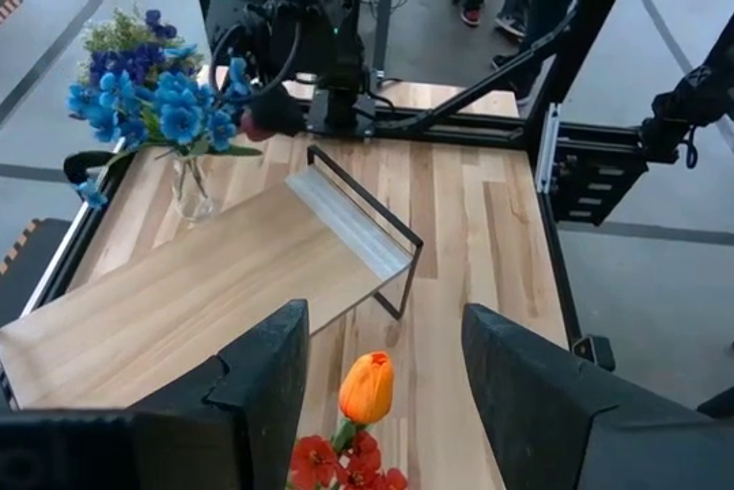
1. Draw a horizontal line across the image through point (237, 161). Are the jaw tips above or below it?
The jaw tips appear below point (237, 161) in the image.
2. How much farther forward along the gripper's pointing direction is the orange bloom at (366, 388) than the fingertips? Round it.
12 cm along the approach axis.
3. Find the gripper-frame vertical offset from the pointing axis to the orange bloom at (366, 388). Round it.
Go 12 cm down.
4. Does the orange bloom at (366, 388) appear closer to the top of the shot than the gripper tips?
No.
